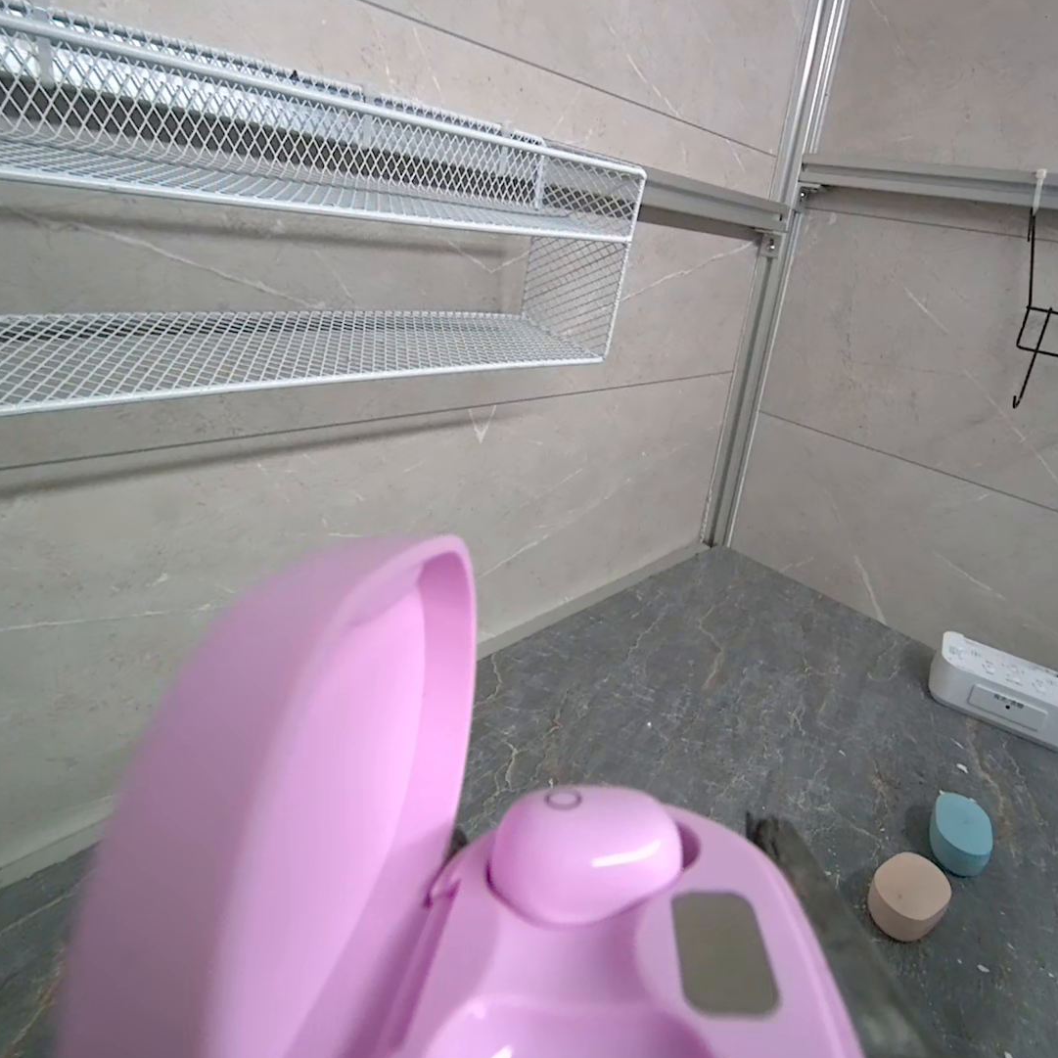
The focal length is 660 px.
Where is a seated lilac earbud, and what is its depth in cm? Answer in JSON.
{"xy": [559, 887], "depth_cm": 6.6}
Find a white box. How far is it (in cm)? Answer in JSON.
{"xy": [996, 687], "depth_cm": 65.6}
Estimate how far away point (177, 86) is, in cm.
31.7
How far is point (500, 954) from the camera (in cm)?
6.2
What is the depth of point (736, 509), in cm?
99.1
